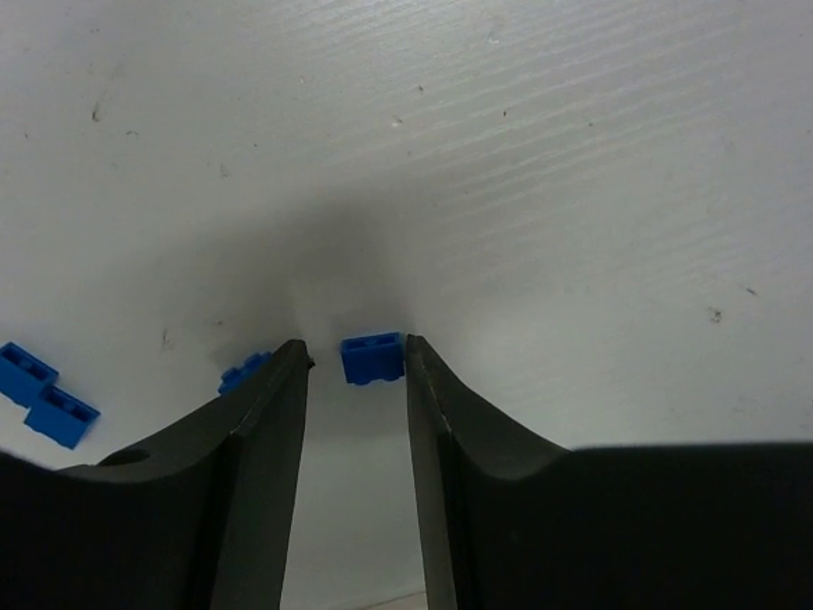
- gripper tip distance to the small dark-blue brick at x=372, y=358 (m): 0.006
